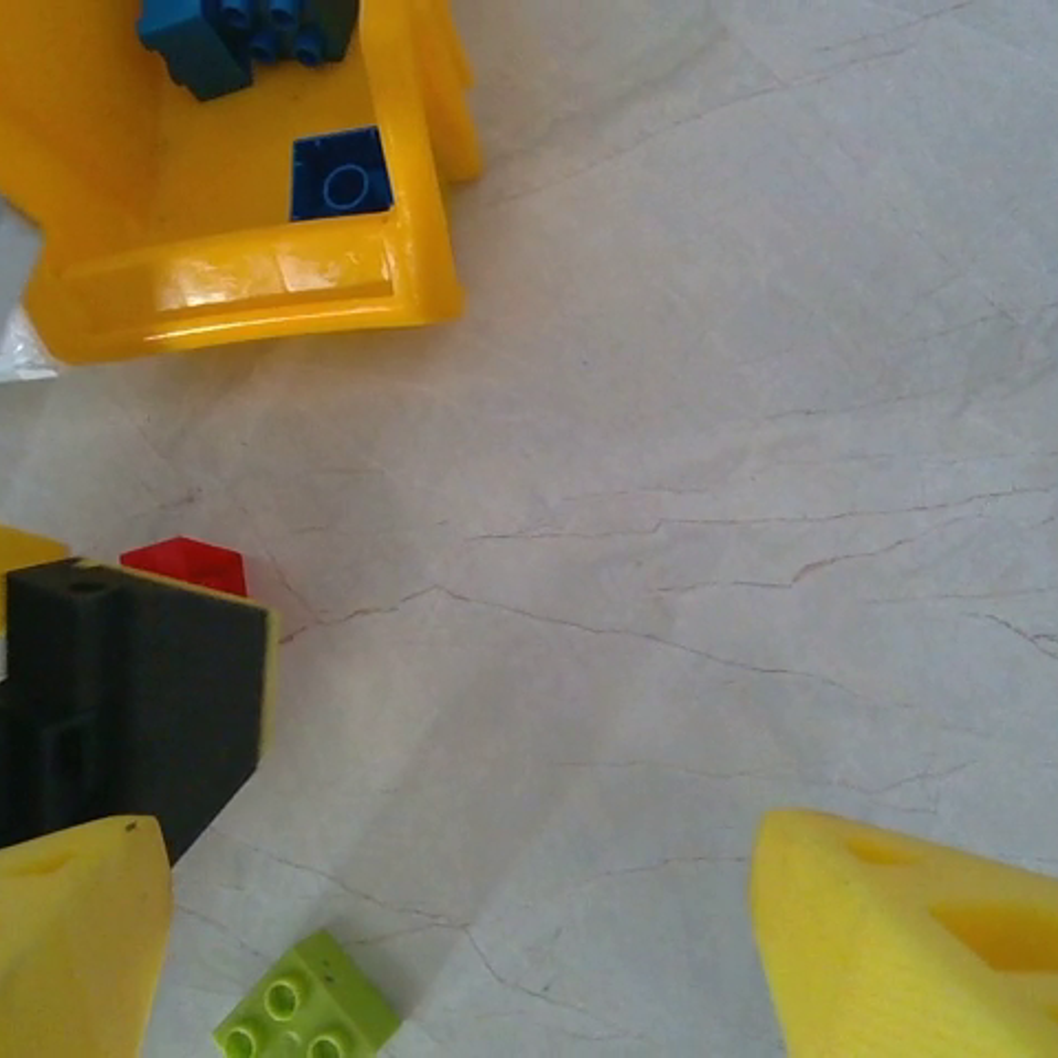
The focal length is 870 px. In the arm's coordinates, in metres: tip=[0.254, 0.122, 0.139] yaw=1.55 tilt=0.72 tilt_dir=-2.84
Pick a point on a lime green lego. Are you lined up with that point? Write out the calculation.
Lime green lego: at (309, 1019)
Going straight down, the gripper lands at: (596, 779)
Error right in the image ≈ -0.069 m
Error up in the image ≈ -0.055 m
Image right, in the arm's axes = (cos(yaw), sin(yaw)) = (cos(1.55), sin(1.55)) = (0.021, 1.000)
Image up, in the arm's axes = (-sin(yaw), cos(yaw)) = (-1.000, 0.021)
Move = error right · image right + error up · image up = -0.069 · (0.021, 1.000) + (-0.055) · (-1.000, 0.021) = (0.054, -0.070) m
Target = tip + move = (0.254, 0.122) + (0.054, -0.070) = (0.308, 0.052) m
Length of the move = √(0.054² + (-0.070)²) = 0.088 m
Lined up (within 0.02 m)? 0.088 ≥ 0.02, so no
